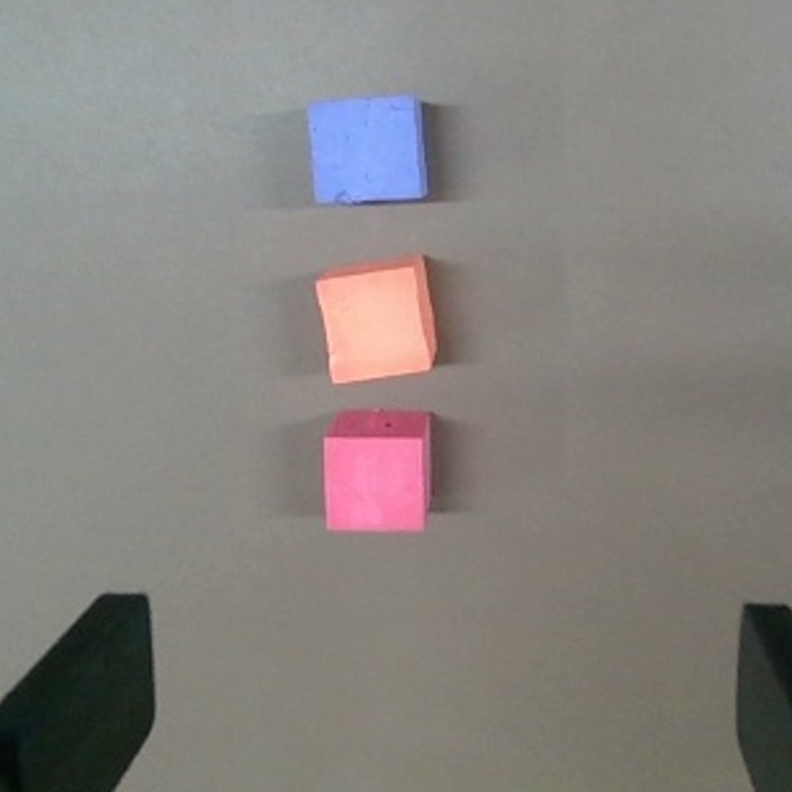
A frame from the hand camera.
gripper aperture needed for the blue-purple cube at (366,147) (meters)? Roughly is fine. 0.07 m
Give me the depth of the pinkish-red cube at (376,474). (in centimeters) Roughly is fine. 60 cm
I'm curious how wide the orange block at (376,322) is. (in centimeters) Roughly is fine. 7 cm
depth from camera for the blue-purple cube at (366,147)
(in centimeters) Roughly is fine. 58 cm
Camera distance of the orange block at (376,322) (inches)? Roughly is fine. 23 in
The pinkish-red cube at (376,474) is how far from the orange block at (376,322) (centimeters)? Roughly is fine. 9 cm
